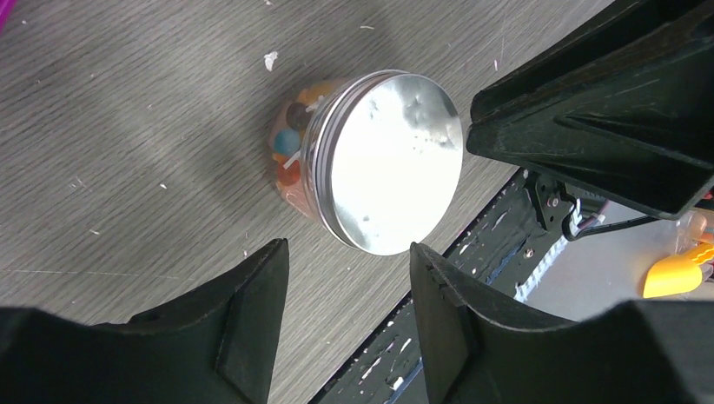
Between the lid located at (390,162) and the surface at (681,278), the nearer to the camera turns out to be the lid located at (390,162).
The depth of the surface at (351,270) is 25.3 cm.
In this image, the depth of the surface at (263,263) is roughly 11.3 cm.
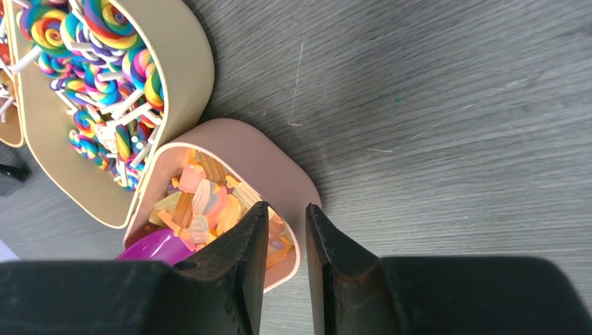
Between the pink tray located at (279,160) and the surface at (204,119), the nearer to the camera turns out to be the pink tray located at (279,160).
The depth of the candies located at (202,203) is 20.0 cm.
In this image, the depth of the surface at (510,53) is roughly 11.1 cm.
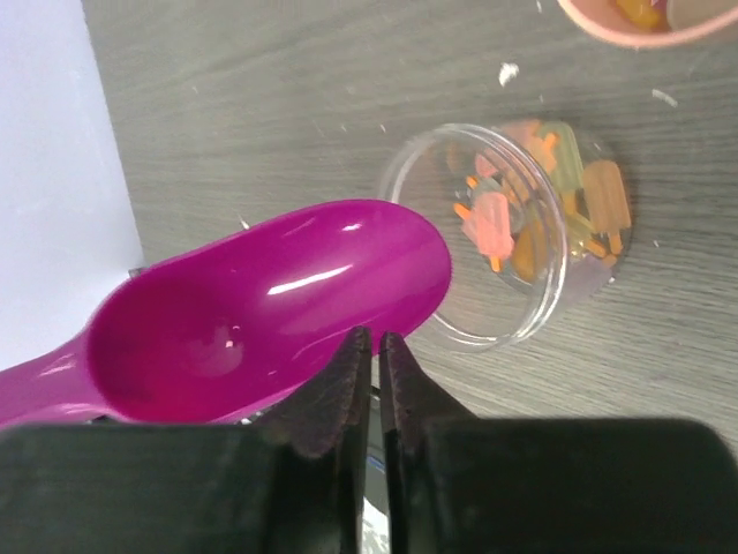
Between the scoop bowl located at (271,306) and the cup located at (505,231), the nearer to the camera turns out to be the scoop bowl.
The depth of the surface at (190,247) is 54.7 cm.
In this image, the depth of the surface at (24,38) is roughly 62.8 cm.
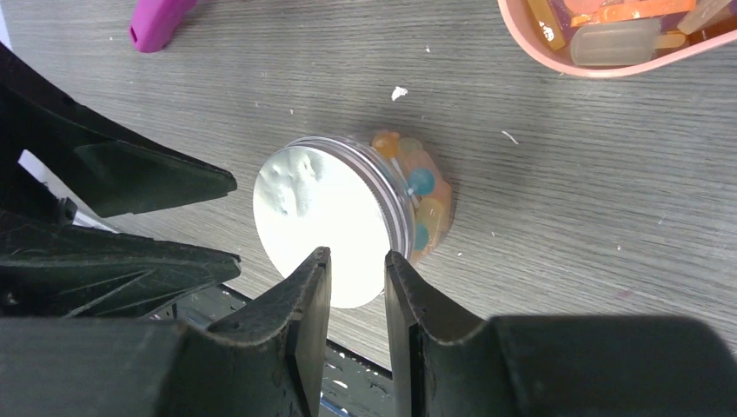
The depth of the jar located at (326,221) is 17.0 cm.
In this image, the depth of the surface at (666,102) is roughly 14.7 cm.
